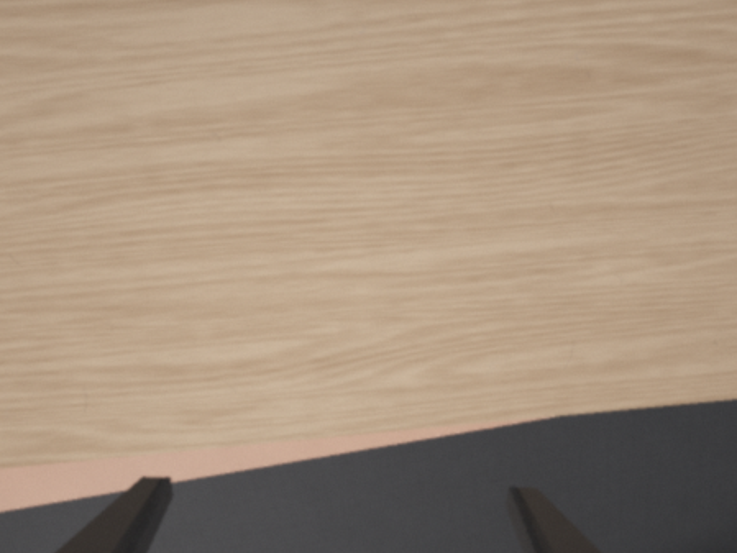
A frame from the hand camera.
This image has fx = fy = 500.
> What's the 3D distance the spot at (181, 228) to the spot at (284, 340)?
about 2.5in
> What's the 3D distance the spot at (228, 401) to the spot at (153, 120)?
about 4.9in
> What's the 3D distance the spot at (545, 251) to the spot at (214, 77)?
about 5.8in
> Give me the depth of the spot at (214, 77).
about 7.1in
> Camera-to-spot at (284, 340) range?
about 8.5in
